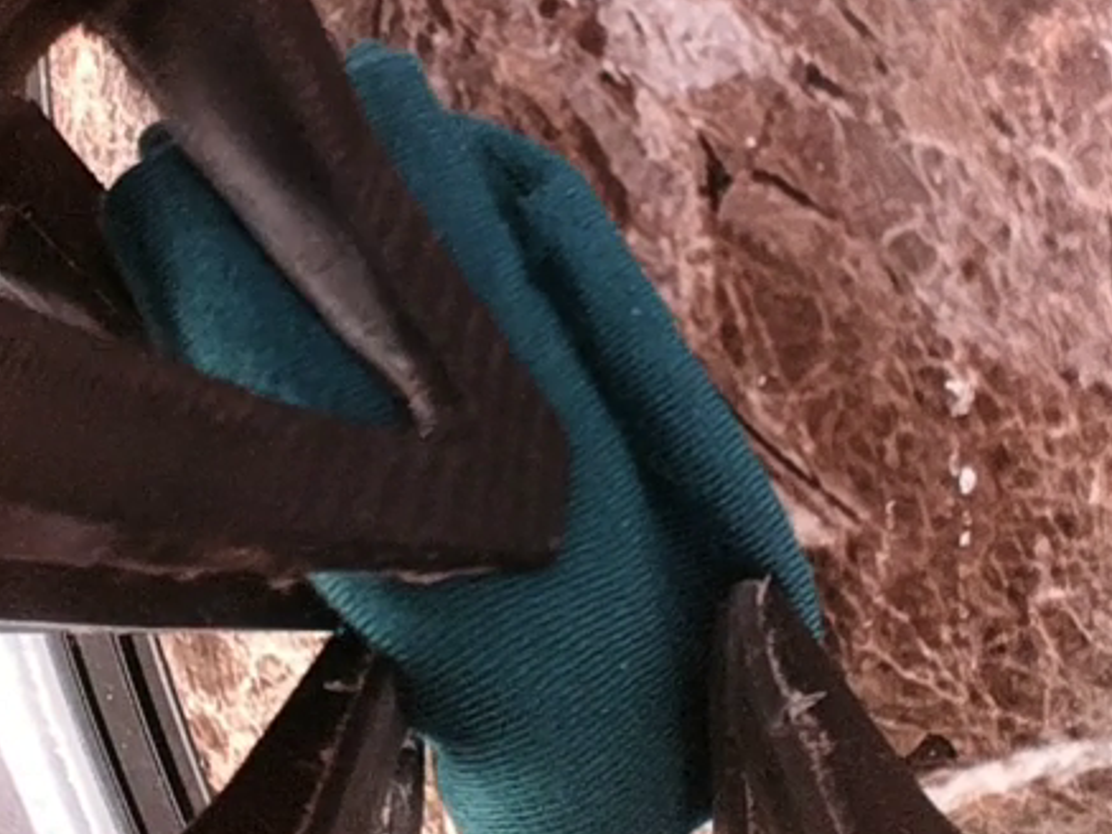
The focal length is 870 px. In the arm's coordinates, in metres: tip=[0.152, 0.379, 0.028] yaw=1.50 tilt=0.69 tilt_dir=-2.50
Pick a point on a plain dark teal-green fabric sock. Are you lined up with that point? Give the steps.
Plain dark teal-green fabric sock: at (558, 680)
Going straight down, the gripper lands at: (576, 635)
Gap right in the image ≈ 0.003 m
Gap up in the image ≈ -0.001 m
Image right, in the arm's axes = (cos(yaw), sin(yaw)) = (cos(1.50), sin(1.50)) = (0.071, 0.997)
Image up, in the arm's axes = (-sin(yaw), cos(yaw)) = (-0.997, 0.071)
Move = gap right * image right + gap up * image up = 0.003 * (0.071, 0.997) + (-0.001) * (-0.997, 0.071) = (0.001, 0.003) m
New position = tip + move = (0.152, 0.379) + (0.001, 0.003) = (0.153, 0.382) m
Length of the move = sqrt(0.001^2 + 0.003^2) = 0.003 m
Lined up (within 0.02 m)? 0.003 < 0.02, so yes
